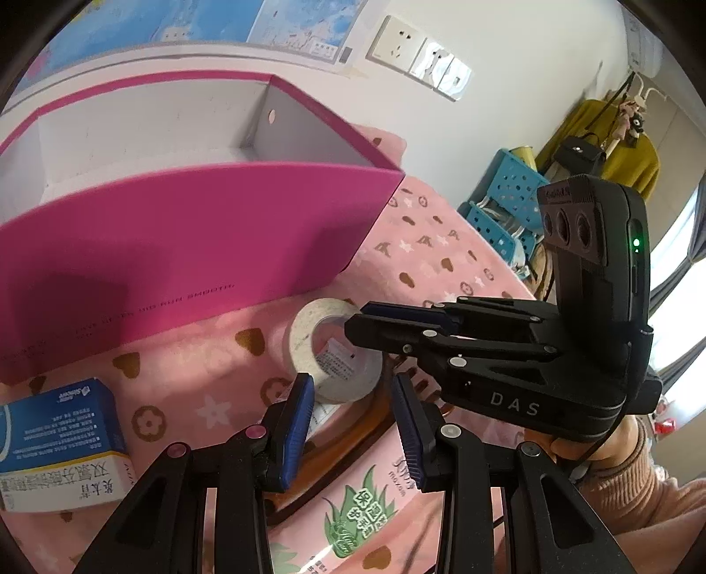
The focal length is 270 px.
What depth would a depth sensor at the camera report for pixel <523, 148>? Seen from the camera, pixel <523, 148> lies at a depth of 58.0 cm.
What's the camera's distance to pixel <159, 328>? From the viewpoint of this photo, pixel <159, 328> is 13.0 cm away.
What's the camera depth reading for pixel <585, 289>? In this image, the depth of pixel <585, 289> is roughly 9.2 cm.
